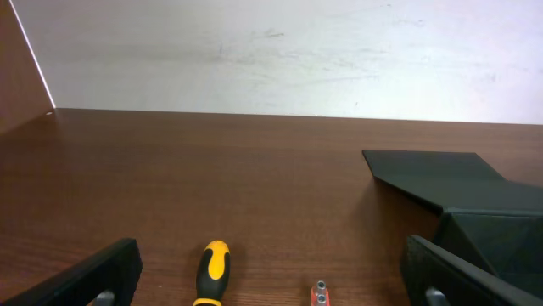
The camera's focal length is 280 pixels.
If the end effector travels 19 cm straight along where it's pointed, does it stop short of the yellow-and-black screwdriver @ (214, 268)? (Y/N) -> N
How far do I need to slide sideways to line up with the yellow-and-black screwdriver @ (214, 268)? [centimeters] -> 5.2 cm to the left
